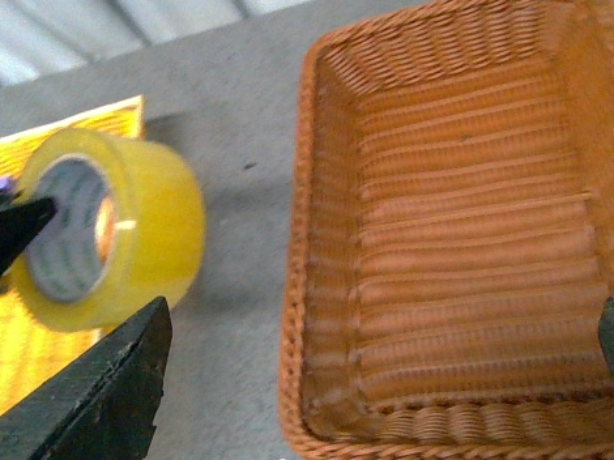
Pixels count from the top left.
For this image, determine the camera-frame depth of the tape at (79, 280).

About 29.1 cm.

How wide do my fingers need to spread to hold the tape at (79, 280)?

9.3 cm

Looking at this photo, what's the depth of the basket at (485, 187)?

Depth: 39.6 cm.

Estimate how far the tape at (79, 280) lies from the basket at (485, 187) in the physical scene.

Looks like 28.5 cm.

